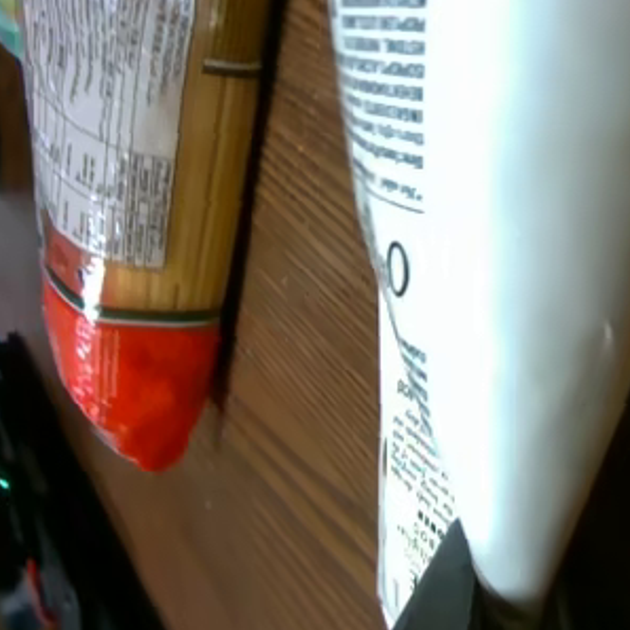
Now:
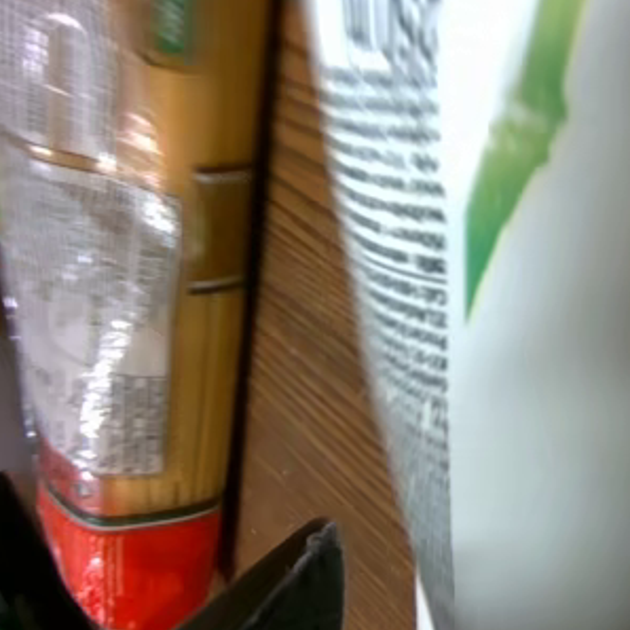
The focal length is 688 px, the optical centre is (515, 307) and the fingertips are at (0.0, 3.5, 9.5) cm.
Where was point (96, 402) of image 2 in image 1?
[102, 180]
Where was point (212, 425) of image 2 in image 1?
[215, 233]
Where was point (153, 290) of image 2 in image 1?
[166, 59]
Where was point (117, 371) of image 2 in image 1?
[125, 146]
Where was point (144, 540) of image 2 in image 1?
[141, 339]
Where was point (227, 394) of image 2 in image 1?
[233, 201]
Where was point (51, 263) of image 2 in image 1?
[67, 24]
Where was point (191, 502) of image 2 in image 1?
[188, 308]
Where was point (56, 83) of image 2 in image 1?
out of view
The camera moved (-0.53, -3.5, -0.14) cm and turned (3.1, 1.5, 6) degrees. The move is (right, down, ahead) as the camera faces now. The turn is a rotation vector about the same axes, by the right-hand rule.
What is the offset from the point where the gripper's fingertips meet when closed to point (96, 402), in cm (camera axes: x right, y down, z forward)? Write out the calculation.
Match in image 1: (102, 180)
Lens distortion: small
Corrected for the turn = (102, 180) rotated by (-3.1, -1.5, -6) degrees = (71, 261)
Disparity in y = 261 - 402 = -141 px
Pixels from centre = 261 - 307 = -46 px
Depth = (focal length · move down - pixels from centre · move ahead) / disparity = (688 · (-3.5) - (-46) · (-0.14)) / (-141) = (-2408 - 6.44) / (-141) = -2414.44 / (-141) = 17.1 cm
Right of the camera = (x - centre x) · depth / focal length = (96 - 515) · 17.1 / 688 = -10.4 cm
Down from the camera = (y - centre y) · depth / focal length = (402 - 307) · 17.1 / 688 = 2.4 cm
From the fingertips = (right, down, depth) - fingertips = (-10.4, 2.4, 17.1) - (0.0, 3.5, 9.5) = (-10.4, -1.1, 7.6) cm
Between the fingers? no
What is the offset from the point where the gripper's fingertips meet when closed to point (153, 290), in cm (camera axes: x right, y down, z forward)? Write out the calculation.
Match in image 1: (166, 59)
Lens distortion: small
Corrected for the turn = (166, 59) rotated by (-3.1, -1.5, -6) degrees = (127, 135)
Disparity in y = 135 - 290 = -155 px
Pixels from centre = 135 - 307 = -172 px
Depth = (focal length · move down - pixels from centre · move ahead) / disparity = (688 · (-3.5) - (-172) · (-0.14)) / (-155) = (-2408 - 24.08) / (-155) = -2432.08 / (-155) = 15.7 cm
Right of the camera = (x - centre x) · depth / focal length = (153 - 515) · 15.7 / 688 = -8.3 cm
Down from the camera = (y - centre y) · depth / focal length = (290 - 307) · 15.7 / 688 = -0.4 cm
From the fingertips = (right, down, depth) - fingertips = (-8.3, -0.4, 15.7) - (0.0, 3.5, 9.5) = (-8.3, -3.9, 6.2) cm
Between the fingers? no
